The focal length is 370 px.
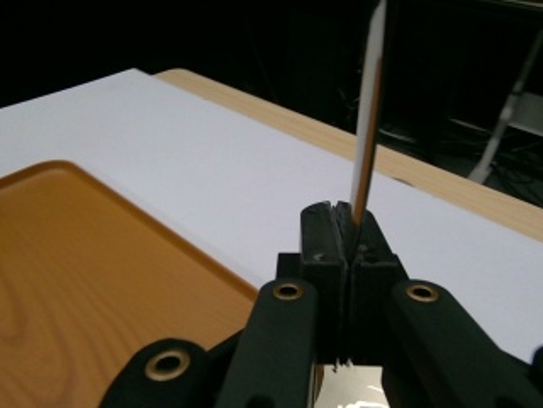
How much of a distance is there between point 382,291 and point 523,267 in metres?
0.345

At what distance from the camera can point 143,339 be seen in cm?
28.7

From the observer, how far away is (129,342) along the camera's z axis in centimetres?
28.5

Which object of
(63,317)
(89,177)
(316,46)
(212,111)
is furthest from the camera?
(316,46)

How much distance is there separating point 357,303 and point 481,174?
5.689 ft

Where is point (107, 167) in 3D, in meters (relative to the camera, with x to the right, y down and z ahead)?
(-0.201, -0.045, 0.468)

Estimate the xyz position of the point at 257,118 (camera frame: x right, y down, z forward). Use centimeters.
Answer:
(-2.3, -14.1, 60.9)

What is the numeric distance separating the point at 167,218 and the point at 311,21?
1.256m

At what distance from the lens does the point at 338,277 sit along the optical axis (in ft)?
0.249

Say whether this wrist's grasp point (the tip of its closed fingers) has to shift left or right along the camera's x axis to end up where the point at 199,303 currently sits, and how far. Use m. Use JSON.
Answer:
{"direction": "left", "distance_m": 0.076}

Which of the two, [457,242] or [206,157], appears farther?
[206,157]

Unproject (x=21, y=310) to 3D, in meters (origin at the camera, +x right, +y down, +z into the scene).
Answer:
(-0.202, 0.086, 0.309)

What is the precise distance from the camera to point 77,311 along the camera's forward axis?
307mm

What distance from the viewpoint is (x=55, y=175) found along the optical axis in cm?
45.0

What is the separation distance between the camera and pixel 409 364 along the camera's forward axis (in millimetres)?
62

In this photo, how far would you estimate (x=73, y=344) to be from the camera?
0.936 feet

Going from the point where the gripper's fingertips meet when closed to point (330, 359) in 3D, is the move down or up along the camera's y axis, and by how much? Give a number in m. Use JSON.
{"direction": "down", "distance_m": 0.024}

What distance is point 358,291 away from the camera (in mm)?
75

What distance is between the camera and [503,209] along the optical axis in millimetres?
432

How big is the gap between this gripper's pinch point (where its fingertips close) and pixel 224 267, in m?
0.229

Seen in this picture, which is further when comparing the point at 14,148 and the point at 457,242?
the point at 14,148

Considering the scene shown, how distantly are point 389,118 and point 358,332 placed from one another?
184.7 centimetres

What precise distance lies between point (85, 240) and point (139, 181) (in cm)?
10.3

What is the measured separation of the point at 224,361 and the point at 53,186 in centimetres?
44.5

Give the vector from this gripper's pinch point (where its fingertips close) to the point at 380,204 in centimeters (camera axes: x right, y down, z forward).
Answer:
(10.8, -0.8, 29.8)

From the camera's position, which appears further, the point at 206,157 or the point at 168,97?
the point at 168,97

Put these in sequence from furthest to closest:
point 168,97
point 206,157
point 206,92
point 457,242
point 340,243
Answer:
point 206,92, point 168,97, point 206,157, point 457,242, point 340,243
